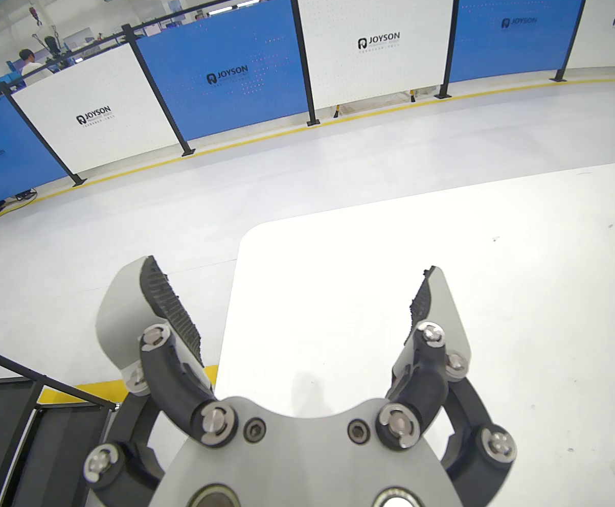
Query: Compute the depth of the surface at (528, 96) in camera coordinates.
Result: In this image, the depth of the surface at (528, 96) is roughly 92.1 in.
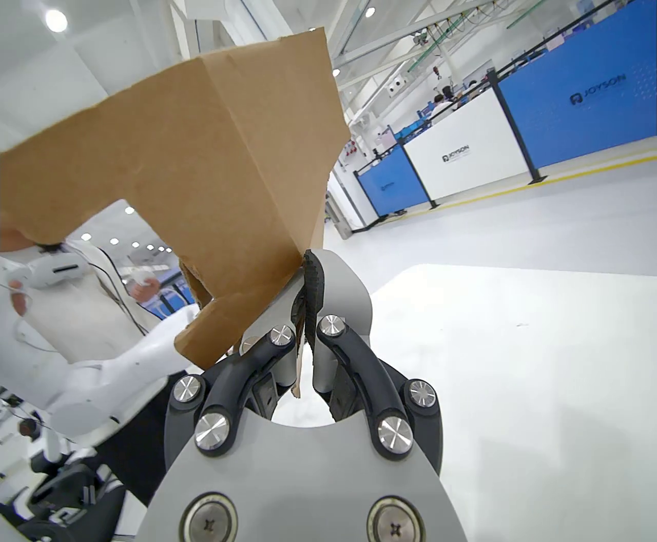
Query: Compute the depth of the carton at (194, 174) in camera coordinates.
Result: In this image, the depth of the carton at (194, 174) is roughly 3.2 in.
